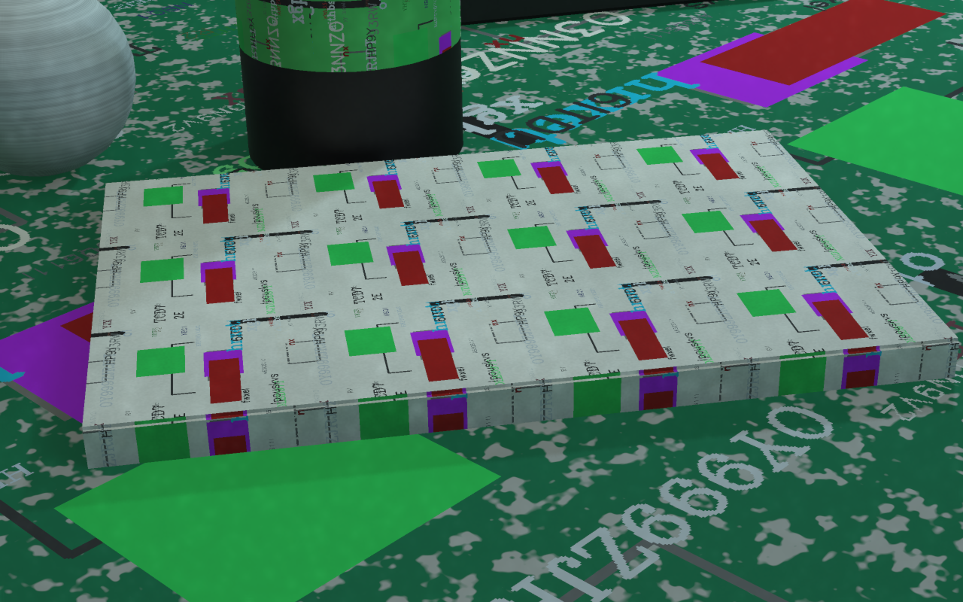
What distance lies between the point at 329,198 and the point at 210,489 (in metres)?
0.145

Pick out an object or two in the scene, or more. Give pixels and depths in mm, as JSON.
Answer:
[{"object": "book", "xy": [482, 296], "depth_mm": 434}]

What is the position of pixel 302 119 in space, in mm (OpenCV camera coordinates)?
(-59, -60, 523)

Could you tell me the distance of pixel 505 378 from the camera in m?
0.394

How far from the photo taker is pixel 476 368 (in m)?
0.398

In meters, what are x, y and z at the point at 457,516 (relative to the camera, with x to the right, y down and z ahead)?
(-0.005, 0.049, 0.361)

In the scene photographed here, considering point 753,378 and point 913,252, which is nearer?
point 753,378

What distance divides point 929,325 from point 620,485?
0.334 feet

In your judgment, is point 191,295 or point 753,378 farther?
point 191,295

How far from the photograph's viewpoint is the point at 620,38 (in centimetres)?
66.5

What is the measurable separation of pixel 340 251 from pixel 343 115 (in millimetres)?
75

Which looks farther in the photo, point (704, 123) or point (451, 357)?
point (704, 123)

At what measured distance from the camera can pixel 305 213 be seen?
48.5 centimetres

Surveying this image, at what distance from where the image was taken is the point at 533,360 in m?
0.401

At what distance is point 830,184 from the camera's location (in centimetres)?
52.5

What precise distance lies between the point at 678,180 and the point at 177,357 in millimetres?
177

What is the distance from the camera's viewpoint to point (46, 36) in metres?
0.503

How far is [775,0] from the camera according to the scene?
71.0cm
